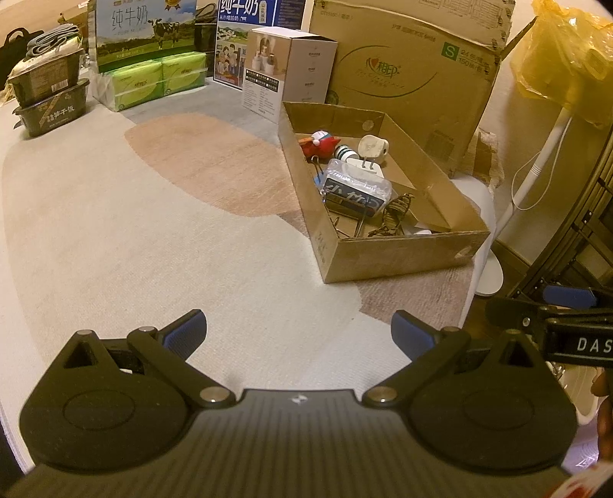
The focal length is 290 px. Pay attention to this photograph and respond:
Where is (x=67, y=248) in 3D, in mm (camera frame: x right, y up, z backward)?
(-274, -7, -256)

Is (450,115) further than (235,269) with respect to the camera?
Yes

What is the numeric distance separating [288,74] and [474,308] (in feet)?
3.17

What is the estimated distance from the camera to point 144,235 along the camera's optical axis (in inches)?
11.48

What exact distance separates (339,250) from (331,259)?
0.01 metres

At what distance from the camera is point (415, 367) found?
0.229 ft

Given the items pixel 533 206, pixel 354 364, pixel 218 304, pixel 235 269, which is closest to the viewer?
pixel 354 364

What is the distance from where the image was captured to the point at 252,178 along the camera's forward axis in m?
0.39

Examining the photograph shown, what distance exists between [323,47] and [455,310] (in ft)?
1.66

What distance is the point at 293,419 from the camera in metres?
0.05

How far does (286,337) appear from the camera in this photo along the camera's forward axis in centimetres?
24.3

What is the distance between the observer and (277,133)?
19.64 inches

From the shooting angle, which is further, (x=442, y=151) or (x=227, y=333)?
(x=442, y=151)

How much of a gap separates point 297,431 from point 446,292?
30.4 cm

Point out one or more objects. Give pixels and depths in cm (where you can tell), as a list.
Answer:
- shallow cardboard box [402,255]: 28.0 cm
- cream round plug [374,148]: 44.9 cm
- white charger [365,166]

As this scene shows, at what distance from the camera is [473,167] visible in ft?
1.87

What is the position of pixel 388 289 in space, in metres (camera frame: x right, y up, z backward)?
(0.096, -0.050, -0.293)

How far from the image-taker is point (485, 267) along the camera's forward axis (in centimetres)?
98.9
